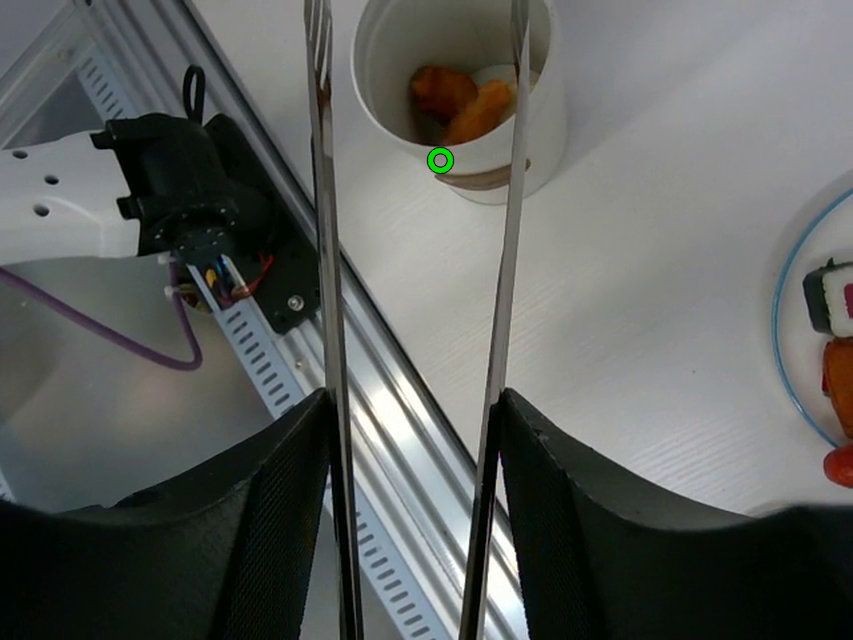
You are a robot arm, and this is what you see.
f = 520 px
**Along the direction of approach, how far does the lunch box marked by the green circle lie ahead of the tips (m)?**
About 0.166 m

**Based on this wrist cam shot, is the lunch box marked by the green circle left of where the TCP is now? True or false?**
False

